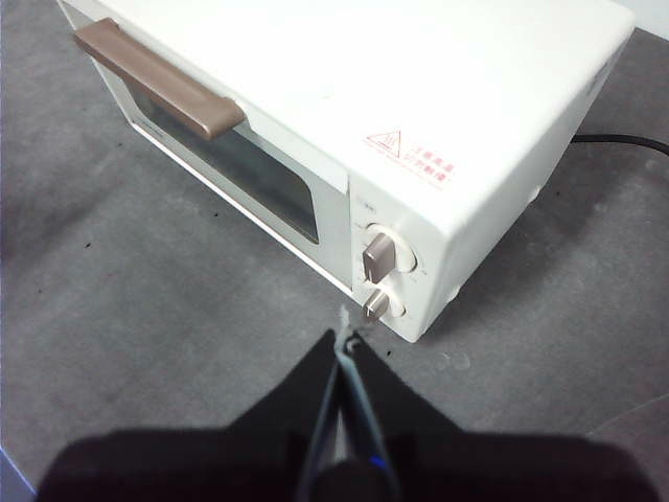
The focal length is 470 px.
**the spot at pixel <278, 415> or the spot at pixel <154, 18> nearer to camera**
spot at pixel <278, 415>

**Which is further off, the spot at pixel <481, 424> or the spot at pixel <159, 205>?**
spot at pixel <159, 205>

**Looking at this photo, would you say the spot at pixel <648, 397> is nearer to the camera than the spot at pixel <74, 245>?**
Yes.

**From the camera, how far is the spot at pixel <176, 146> (cm)? No need to be exact.**
46

**What's the length of the vector from the spot at pixel <154, 18> to the spot at pixel <159, 205> (cm)? No need to be exact.**
21

